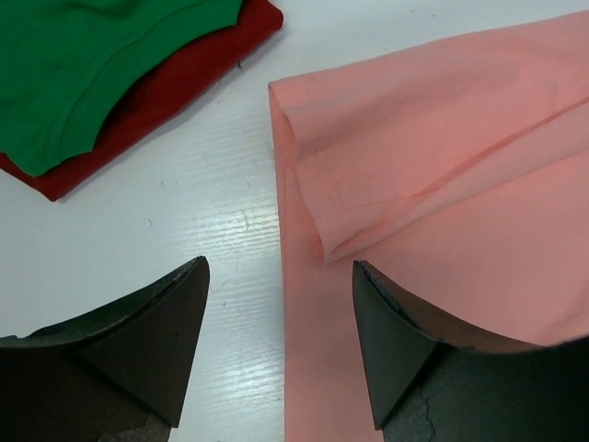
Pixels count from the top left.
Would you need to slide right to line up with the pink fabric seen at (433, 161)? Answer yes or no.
yes
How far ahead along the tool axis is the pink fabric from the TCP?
The along-axis distance from the fingertips to the pink fabric works out to 11.9 cm.
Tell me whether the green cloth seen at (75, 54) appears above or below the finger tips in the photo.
The green cloth seen at (75, 54) appears above the finger tips in the photo.
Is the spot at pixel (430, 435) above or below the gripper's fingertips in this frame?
In the frame, the spot at pixel (430, 435) is below the gripper's fingertips.
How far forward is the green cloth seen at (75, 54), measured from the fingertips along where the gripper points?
In the pointing direction, the distance still to close between the jaws and the green cloth is 13.4 cm.
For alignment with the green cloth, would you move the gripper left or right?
To bring the tool in line with the green cloth, nudge it left.
